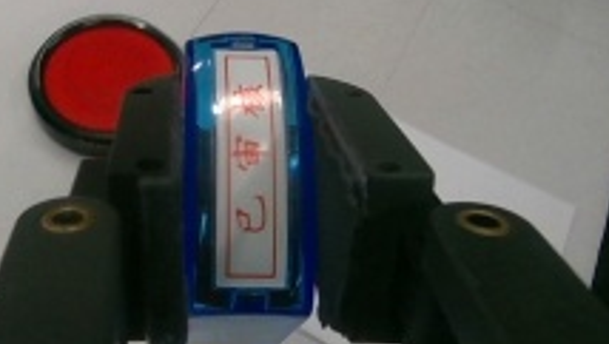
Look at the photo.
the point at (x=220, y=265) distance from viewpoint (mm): 101
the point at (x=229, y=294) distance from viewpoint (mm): 102
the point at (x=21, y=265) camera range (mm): 66
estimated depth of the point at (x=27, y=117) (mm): 250
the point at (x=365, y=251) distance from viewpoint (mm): 91
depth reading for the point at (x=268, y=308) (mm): 103
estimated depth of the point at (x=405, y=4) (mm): 331
